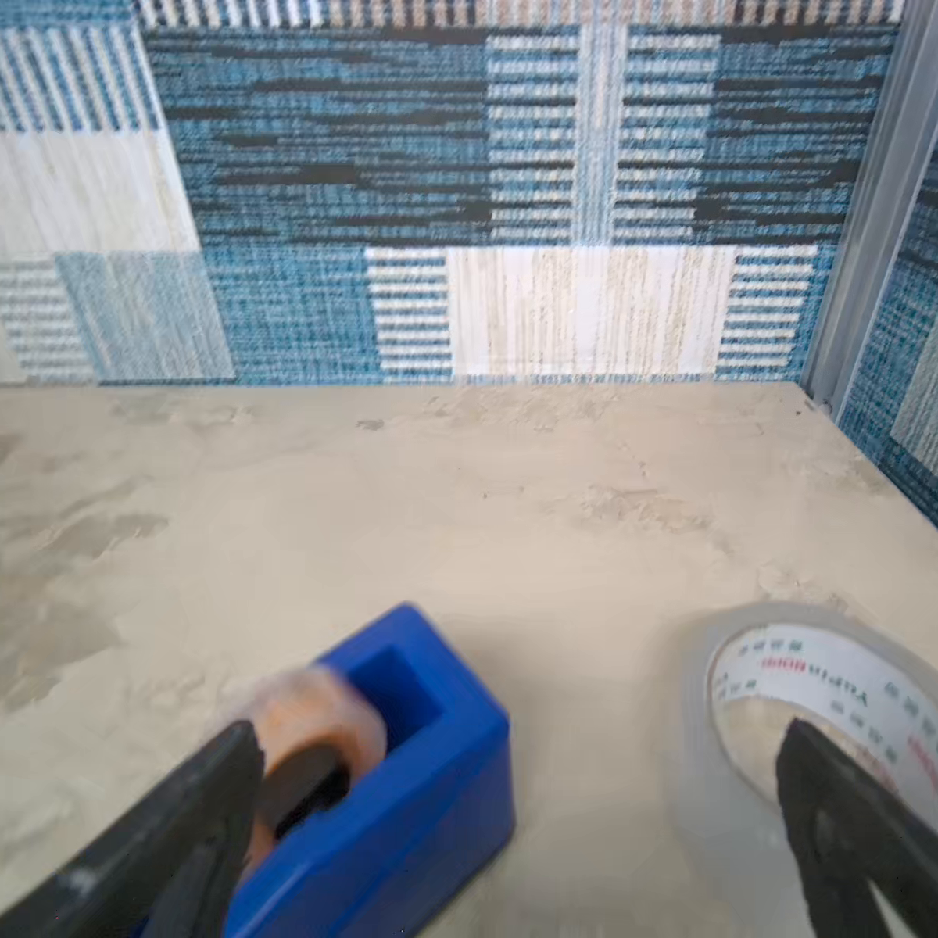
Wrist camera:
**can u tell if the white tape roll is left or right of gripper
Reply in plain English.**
Right, as far as I can tell.

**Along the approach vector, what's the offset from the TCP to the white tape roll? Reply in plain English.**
Approx. 9.8 centimeters.

